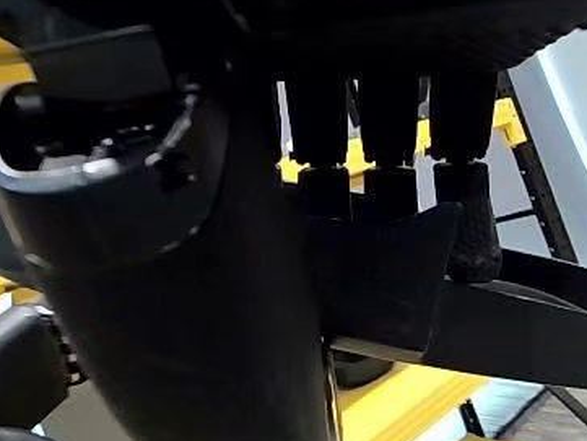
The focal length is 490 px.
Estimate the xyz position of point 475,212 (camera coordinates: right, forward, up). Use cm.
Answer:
(3.7, 9.7, 0.2)

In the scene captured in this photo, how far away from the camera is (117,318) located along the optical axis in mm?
65

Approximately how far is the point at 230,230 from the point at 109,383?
0.092 feet

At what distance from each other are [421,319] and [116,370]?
0.160 feet

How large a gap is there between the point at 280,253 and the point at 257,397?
0.022m

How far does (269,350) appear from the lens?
7.1 cm

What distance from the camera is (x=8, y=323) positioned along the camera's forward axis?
30.2 cm

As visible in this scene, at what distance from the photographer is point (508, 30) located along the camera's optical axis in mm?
61

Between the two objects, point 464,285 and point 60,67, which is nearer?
point 60,67

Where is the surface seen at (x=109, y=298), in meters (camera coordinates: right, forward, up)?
(-0.023, 0.064, -0.010)

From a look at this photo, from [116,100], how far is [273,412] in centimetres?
4.9

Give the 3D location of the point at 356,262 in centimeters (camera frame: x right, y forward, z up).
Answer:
(1.1, 8.4, -0.7)

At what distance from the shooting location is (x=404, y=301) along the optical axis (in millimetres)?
85

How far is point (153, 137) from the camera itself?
0.058 meters

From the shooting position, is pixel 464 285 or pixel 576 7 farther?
pixel 464 285

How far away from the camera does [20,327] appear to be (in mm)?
301

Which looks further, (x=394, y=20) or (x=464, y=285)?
(x=464, y=285)

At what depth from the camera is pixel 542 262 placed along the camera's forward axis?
150 millimetres

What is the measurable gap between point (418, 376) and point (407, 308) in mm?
767

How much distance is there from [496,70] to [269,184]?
52 mm

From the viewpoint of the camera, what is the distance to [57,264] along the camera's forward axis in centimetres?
6.1
